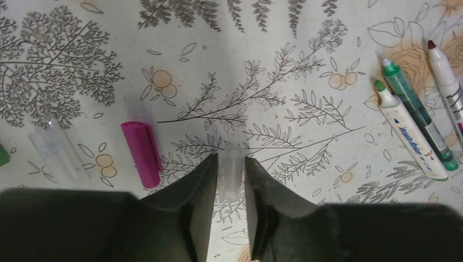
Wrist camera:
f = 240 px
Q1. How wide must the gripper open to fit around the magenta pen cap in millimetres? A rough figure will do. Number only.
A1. 14

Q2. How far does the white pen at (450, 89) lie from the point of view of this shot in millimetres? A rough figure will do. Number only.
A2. 154

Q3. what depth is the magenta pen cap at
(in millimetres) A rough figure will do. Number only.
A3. 127

